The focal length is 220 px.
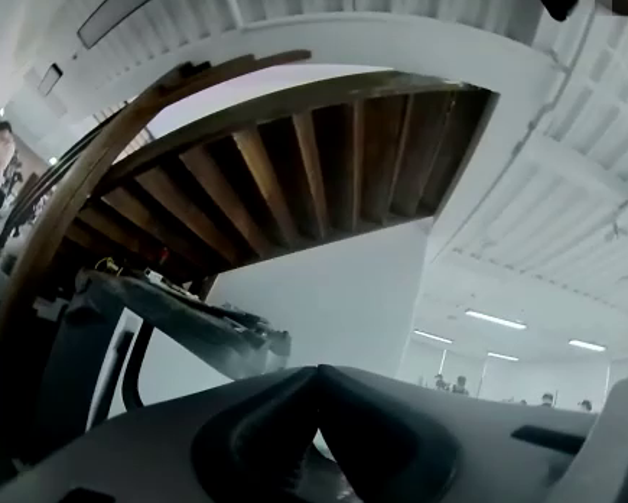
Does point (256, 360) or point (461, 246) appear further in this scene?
point (461, 246)

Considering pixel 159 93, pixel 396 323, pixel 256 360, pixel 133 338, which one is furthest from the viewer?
pixel 396 323

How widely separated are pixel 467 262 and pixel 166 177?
10.230 ft

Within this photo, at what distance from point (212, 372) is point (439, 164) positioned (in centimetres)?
185.0

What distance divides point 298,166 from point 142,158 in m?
0.85

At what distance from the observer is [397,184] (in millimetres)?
1657

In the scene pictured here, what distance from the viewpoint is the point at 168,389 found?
1.442 feet

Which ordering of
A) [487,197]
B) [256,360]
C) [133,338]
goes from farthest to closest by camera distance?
[487,197] → [256,360] → [133,338]

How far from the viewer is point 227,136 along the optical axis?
0.94 m

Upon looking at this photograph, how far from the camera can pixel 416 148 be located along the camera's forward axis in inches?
51.60

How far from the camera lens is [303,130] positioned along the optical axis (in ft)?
3.39

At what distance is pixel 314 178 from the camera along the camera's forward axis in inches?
52.87

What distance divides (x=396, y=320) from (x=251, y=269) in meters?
1.39

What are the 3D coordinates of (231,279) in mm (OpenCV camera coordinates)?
(-801, 272, 2041)

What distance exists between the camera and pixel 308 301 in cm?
185.3

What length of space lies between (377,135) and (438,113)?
15.09 inches

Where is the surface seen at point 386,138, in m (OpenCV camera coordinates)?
(0.427, -0.677, 1.180)

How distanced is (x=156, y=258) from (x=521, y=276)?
3988mm

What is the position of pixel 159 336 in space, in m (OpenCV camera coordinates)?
(-0.404, 0.219, 0.481)

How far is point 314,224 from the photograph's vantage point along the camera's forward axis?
175.5cm

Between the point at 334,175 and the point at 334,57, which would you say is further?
the point at 334,175

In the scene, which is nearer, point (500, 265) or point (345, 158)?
point (345, 158)

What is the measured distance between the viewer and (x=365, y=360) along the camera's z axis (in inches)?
63.90
